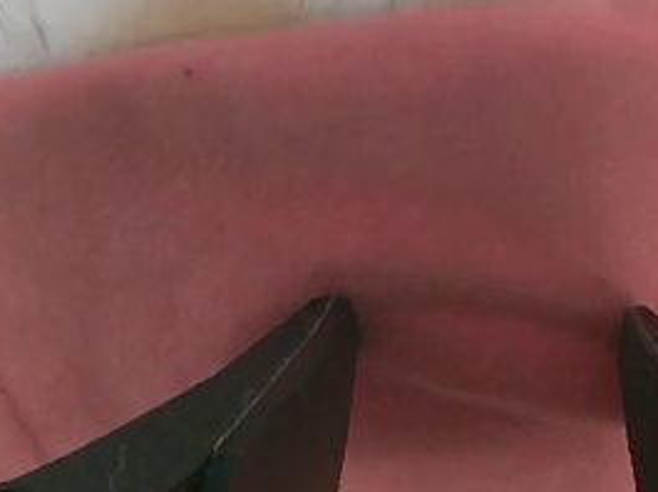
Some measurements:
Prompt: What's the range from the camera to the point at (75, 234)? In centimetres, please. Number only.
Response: 14.6

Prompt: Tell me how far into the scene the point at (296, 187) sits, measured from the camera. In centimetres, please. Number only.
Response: 13.7

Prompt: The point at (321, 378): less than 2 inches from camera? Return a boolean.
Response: false

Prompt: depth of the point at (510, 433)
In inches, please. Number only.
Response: 6.0

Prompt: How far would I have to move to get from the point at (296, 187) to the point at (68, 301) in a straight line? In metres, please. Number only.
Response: 0.039

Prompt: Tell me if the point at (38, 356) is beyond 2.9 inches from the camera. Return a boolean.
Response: true

